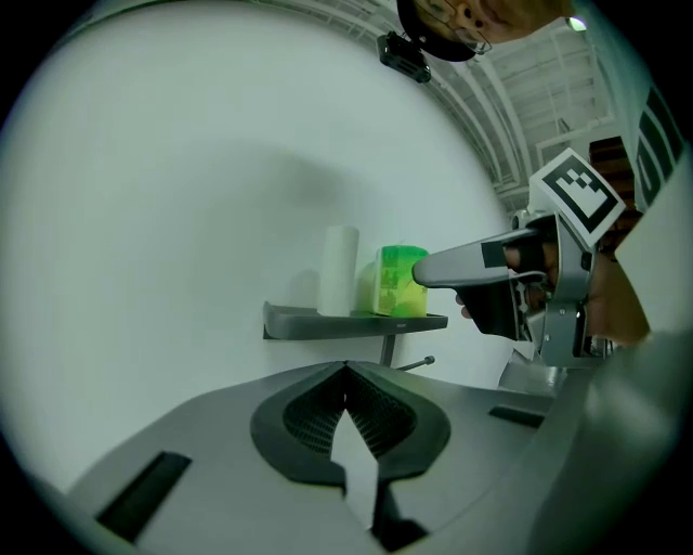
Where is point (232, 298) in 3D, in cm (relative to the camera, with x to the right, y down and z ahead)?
(-14.1, 2.5, 17.6)

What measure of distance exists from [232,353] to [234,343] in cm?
1.5

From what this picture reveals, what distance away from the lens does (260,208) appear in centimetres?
19.9

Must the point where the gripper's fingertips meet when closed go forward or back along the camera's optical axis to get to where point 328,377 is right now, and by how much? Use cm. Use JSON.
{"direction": "back", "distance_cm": 2.7}

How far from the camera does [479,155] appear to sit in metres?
1.278

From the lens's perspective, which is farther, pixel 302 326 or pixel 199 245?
pixel 199 245

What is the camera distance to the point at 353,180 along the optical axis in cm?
28.7

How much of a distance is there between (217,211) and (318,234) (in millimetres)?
146

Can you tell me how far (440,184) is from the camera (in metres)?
0.495

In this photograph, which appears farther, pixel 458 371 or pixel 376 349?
pixel 458 371

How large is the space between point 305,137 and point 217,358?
1.231 feet

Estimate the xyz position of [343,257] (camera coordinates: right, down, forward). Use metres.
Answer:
(-0.003, -0.022, 0.175)

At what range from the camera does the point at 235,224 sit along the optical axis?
182 mm

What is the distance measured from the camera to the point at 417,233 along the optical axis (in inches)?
15.00

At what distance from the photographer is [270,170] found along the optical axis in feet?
0.679

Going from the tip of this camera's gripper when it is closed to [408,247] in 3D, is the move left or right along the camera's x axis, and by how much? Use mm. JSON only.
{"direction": "right", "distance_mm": 81}

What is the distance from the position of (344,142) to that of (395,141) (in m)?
0.208

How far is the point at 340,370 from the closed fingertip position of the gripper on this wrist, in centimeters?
2.0

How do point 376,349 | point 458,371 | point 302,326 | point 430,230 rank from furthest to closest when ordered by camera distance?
point 458,371 → point 430,230 → point 376,349 → point 302,326

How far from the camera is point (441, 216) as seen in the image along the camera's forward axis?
1.527 feet

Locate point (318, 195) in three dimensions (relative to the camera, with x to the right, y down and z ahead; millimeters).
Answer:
(-45, -134, 248)

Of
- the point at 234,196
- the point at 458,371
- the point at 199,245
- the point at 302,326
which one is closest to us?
the point at 302,326

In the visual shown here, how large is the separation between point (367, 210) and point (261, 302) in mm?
243

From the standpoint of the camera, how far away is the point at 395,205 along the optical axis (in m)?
0.345

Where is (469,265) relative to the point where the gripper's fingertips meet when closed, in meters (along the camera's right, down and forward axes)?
(0.082, -0.063, -0.007)

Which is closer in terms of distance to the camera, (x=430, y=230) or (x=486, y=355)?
(x=430, y=230)

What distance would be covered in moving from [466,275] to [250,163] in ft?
0.975
